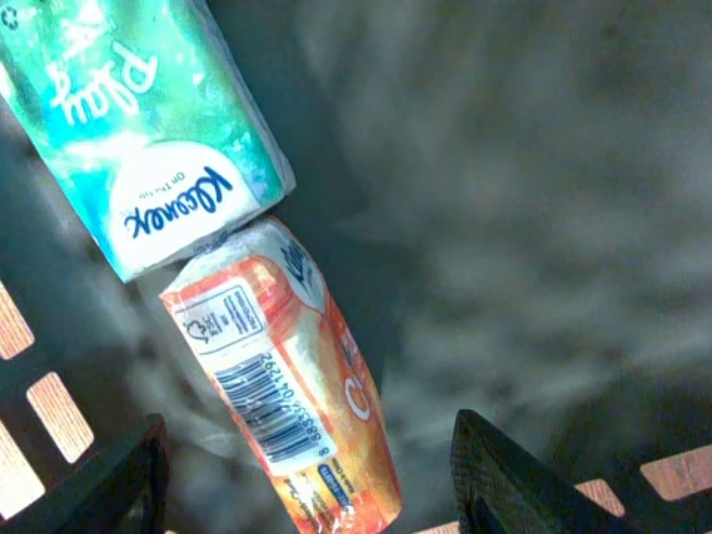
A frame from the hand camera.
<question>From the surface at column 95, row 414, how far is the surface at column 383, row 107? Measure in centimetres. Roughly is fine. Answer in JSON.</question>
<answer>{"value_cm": 13}</answer>
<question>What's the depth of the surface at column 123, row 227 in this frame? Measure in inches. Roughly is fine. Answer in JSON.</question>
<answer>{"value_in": 5}</answer>
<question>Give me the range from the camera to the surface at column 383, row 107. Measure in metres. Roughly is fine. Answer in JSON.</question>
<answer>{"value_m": 0.14}</answer>
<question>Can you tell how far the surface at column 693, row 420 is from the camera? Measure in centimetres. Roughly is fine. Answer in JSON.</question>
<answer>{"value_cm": 15}</answer>
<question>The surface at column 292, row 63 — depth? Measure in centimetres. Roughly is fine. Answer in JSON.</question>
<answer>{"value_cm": 13}</answer>
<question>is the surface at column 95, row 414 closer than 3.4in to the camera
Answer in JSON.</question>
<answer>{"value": false}</answer>
